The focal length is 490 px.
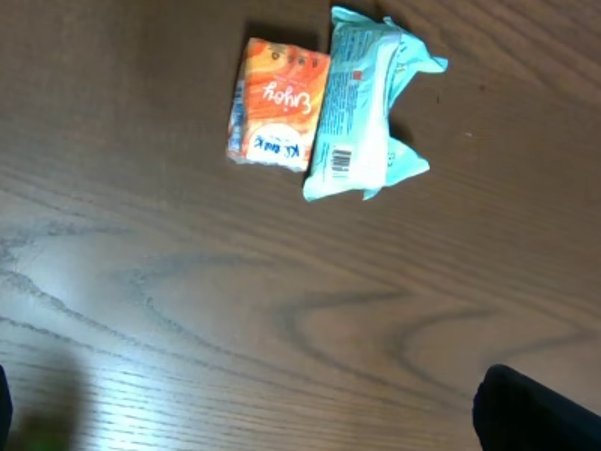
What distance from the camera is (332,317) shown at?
37.5 centimetres

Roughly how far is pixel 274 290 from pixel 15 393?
18.9cm

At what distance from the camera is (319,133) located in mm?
322

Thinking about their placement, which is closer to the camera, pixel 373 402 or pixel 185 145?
pixel 185 145

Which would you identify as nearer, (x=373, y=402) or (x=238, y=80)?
(x=238, y=80)

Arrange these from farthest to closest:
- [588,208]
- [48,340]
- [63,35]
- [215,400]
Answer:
[588,208] > [215,400] > [48,340] > [63,35]

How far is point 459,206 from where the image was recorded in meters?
0.394

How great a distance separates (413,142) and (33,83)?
263mm

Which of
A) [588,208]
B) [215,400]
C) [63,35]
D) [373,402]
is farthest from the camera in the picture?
[588,208]

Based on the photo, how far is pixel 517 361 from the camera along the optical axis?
44.2 centimetres

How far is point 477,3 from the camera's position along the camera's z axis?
1.212 ft

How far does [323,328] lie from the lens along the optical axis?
374mm

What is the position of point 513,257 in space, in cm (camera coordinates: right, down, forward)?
(17.1, 2.6, 42.0)

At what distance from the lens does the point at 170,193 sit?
0.318m

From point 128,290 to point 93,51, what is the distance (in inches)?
6.15

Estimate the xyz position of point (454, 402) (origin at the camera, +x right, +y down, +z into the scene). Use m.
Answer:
(0.127, 0.148, 0.428)

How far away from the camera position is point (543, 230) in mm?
425

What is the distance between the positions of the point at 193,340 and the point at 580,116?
352 mm

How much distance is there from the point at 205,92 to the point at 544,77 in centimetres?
26.6

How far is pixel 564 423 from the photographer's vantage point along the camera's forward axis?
0.251 ft

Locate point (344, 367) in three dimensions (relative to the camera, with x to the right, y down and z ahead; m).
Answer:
(0.033, 0.110, 0.387)

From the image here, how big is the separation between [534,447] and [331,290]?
288mm

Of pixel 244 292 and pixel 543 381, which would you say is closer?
pixel 244 292
